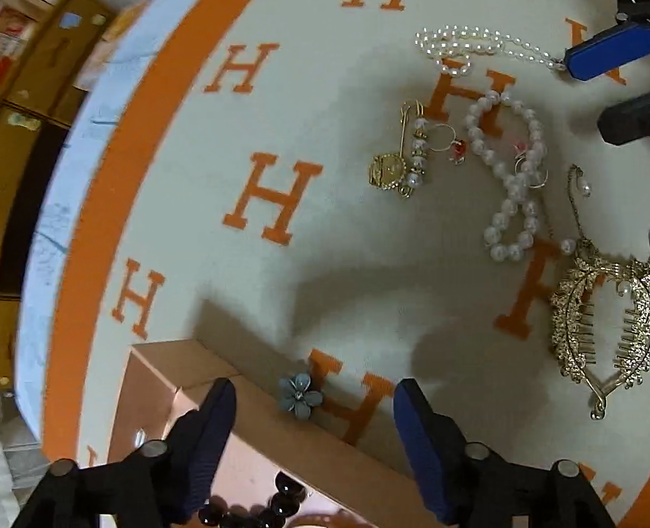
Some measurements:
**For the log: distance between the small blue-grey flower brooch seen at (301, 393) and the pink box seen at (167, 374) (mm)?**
61 mm.

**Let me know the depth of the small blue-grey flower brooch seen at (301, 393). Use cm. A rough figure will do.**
14 cm.

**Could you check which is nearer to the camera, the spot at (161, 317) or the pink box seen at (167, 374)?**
The pink box seen at (167, 374).

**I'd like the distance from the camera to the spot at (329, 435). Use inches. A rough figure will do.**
6 in.

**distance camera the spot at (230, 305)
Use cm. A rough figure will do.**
17 cm.

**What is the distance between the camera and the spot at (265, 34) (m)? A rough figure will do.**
0.20 m.

